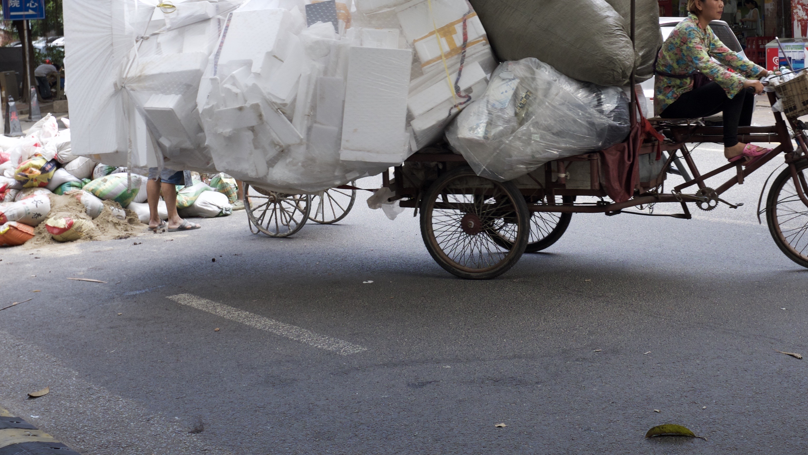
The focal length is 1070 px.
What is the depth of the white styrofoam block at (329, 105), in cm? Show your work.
Edge pixels: (331, 76), (327, 126)
Actual size ≈ 27.4 cm
Apparent size = √((331 - 327)² + (126 - 76)²) = 50 px
Depth = focal length · actual size / apparent size = 1070 · 27.4 / 50 = 586.4 cm
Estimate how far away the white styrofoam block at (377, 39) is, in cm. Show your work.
Edge pixels: (353, 42), (402, 44)
Actual size ≈ 27.0 cm
Apparent size = √((402 - 353)² + (44 - 42)²) = 49 px
Depth = focal length · actual size / apparent size = 1070 · 27.0 / 49 = 589.6 cm
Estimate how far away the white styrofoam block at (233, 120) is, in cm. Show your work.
Edge pixels: (211, 119), (260, 113)
Actual size ≈ 27.2 cm
Apparent size = √((260 - 211)² + (119 - 113)²) = 49 px
Depth = focal length · actual size / apparent size = 1070 · 27.2 / 49 = 594.0 cm
